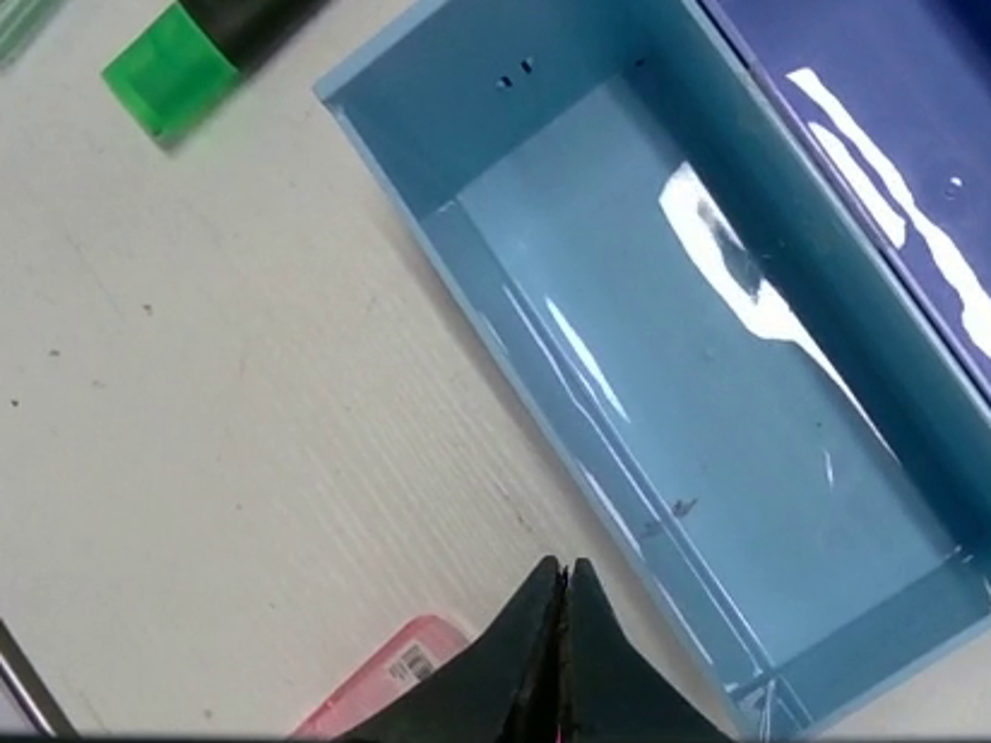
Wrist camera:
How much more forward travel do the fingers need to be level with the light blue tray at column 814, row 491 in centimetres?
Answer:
7.2 centimeters
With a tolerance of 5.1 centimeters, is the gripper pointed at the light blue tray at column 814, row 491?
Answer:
no
